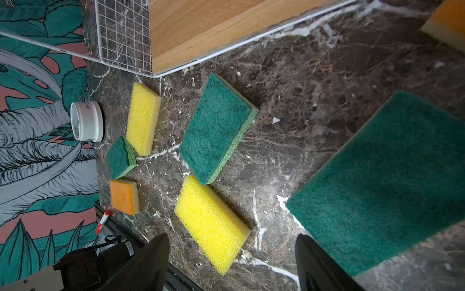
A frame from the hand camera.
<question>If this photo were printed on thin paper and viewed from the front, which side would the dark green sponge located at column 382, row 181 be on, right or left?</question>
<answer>Right.</answer>
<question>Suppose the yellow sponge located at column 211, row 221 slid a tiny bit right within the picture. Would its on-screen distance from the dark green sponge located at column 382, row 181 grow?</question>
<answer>No.</answer>
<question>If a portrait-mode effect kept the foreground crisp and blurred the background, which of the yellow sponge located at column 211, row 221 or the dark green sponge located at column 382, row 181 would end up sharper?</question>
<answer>The dark green sponge.</answer>
